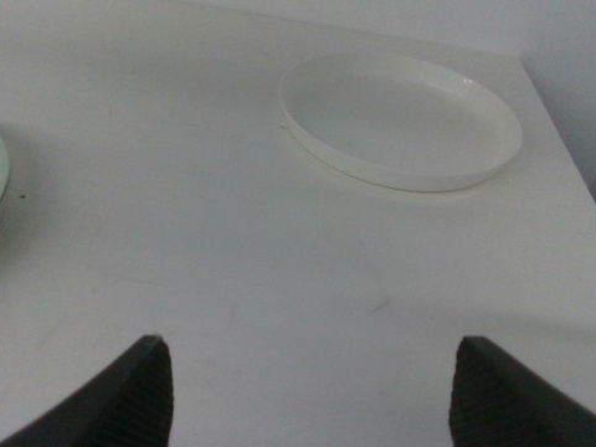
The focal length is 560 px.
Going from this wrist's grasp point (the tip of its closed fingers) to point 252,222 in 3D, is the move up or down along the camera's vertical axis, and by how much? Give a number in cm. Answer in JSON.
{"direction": "up", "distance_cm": 3.3}

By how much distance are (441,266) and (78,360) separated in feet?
0.644

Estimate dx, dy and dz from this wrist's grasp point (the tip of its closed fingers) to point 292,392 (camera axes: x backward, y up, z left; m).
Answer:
(-0.123, -0.040, 0.006)

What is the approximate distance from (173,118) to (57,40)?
0.163 m

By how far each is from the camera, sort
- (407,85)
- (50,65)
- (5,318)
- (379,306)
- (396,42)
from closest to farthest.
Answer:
(5,318)
(379,306)
(50,65)
(407,85)
(396,42)

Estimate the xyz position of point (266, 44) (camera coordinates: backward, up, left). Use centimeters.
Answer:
(-53.6, 17.1, 3.0)

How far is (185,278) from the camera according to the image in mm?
286

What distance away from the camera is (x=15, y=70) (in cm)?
43.3

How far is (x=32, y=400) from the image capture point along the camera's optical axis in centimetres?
22.3

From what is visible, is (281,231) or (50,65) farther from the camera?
(50,65)

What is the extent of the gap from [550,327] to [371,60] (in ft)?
0.955

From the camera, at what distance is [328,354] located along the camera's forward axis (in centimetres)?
26.1

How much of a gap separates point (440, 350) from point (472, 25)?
0.417 metres

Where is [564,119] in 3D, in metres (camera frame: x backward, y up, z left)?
(-0.626, 0.113, -0.290)

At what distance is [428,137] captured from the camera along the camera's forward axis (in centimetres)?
43.2

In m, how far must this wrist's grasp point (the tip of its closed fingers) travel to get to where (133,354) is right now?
0.038

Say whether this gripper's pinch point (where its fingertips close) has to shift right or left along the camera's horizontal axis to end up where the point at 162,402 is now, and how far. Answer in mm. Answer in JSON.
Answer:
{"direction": "left", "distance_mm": 29}

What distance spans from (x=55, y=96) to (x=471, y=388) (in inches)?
15.34

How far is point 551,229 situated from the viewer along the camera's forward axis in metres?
0.363

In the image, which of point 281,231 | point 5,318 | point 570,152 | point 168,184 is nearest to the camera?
point 5,318

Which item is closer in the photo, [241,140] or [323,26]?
[241,140]

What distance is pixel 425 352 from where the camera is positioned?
0.270 m

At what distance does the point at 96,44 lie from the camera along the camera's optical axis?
48.8 cm

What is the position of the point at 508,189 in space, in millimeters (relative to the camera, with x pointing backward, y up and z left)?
(-393, 23, -145)

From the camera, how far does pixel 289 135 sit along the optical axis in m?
0.412

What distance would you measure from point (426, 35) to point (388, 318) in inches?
15.73
